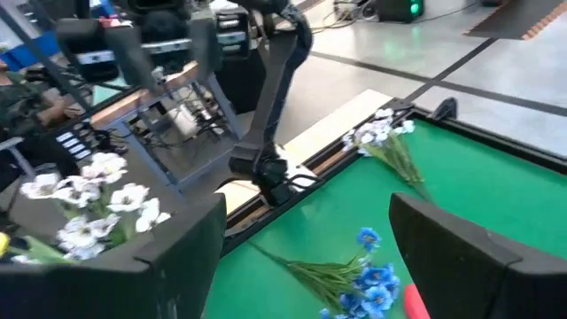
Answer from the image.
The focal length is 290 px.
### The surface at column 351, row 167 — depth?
About 62.2 cm.

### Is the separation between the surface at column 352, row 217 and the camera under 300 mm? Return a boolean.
false

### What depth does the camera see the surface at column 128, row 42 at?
Its depth is about 26.5 cm.

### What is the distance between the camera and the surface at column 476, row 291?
The surface at column 476, row 291 sits about 6.6 cm away.

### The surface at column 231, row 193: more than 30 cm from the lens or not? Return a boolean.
true

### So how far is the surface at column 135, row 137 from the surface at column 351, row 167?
About 145.4 cm.

